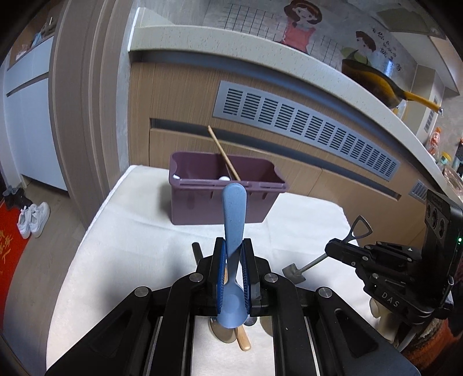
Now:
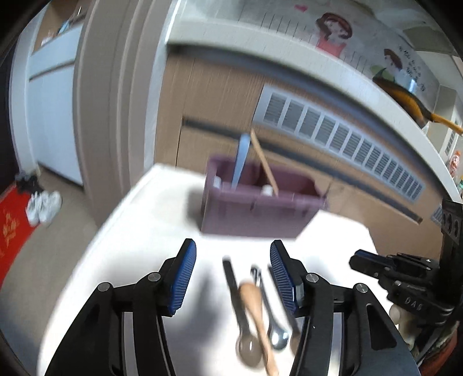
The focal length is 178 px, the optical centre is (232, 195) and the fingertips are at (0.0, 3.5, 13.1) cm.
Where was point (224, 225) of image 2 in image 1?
[191, 214]
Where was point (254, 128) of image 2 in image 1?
[215, 121]
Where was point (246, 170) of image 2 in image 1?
[207, 162]
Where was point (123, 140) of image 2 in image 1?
[97, 146]
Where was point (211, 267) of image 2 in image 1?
[181, 254]
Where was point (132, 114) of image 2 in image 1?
[102, 122]
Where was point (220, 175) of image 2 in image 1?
[180, 169]
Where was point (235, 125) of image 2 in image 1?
[197, 120]
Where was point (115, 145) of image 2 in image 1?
[92, 151]
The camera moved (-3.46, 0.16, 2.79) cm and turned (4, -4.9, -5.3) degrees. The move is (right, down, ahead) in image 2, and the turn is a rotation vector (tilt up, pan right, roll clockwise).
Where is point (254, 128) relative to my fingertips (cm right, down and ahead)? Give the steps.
Same point in image 1: (215, 121)
Lens distortion: too large to triangulate
Depth by eye ~ 33.3 cm
Right of the camera ~ 4.5 cm
Down from the camera ~ -13.3 cm
Offset = (right, down, depth) - fingertips = (4.5, -13.3, 33.3) - (0.0, 3.5, 13.1) = (4.5, -16.8, 20.2) cm
Between the fingers? no
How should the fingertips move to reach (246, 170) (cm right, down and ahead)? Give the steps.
Same point in image 1: (207, 162)
Lens distortion: small
With the camera's turn undone = (207, 162) rotated by (-4, 4.9, 5.3) degrees = (225, 173)
Disparity in x = 225 - 246 = -21 px
Pixels from centre = 225 - 232 = -7 px
Depth = (focal length * move right - pixels from centre * move ahead) / disparity = (178 * (-3.46) - (-7) * 2.79) / (-21) = (-615.88 - (-19.53)) / (-21) = -596.35 / (-21) = 28.4 cm
Right of the camera = (x - centre x) * depth / focal length = (246 - 232) * 28.4 / 178 = 2.2 cm
Down from the camera = (y - centre y) * depth / focal length = (170 - 195) * 28.4 / 178 = -4.0 cm
Offset = (right, down, depth) - fingertips = (2.2, -4.0, 28.4) - (0.0, 3.5, 13.1) = (2.2, -7.5, 15.3) cm
Between the fingers? no
